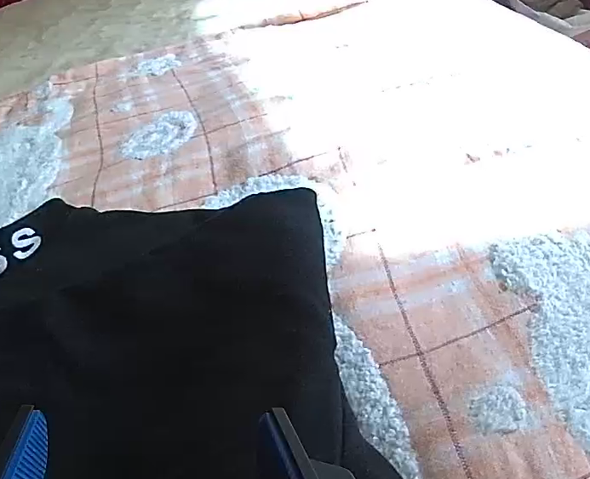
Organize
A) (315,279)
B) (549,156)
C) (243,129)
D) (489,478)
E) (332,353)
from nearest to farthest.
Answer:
(489,478) < (332,353) < (315,279) < (549,156) < (243,129)

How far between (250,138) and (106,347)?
0.190 metres

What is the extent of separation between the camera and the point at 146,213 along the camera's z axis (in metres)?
0.281

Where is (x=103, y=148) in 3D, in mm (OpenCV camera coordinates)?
(-145, -73, 381)

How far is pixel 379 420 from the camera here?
0.182 m

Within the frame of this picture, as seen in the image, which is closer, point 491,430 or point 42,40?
point 491,430

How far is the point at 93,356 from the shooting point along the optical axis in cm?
20.8

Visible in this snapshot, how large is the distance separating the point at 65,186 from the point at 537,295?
308 mm

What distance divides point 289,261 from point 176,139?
18.7 cm

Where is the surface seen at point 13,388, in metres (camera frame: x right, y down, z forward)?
(-0.121, 0.065, 0.198)

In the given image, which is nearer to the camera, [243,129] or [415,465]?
[415,465]

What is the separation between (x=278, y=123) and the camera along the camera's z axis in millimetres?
362

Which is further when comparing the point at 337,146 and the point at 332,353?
the point at 337,146

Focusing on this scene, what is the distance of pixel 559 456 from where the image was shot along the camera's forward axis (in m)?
0.156

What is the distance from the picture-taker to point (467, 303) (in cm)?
22.0

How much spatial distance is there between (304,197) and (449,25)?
0.332m

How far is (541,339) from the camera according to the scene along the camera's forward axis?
0.196 meters

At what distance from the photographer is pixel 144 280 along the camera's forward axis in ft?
0.777

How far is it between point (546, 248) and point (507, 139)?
0.333 ft

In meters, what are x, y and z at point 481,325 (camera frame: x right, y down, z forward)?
(0.080, 0.033, 0.210)

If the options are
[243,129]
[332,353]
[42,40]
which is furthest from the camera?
[42,40]

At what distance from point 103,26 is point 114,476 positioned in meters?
0.694

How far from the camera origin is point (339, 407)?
0.171m
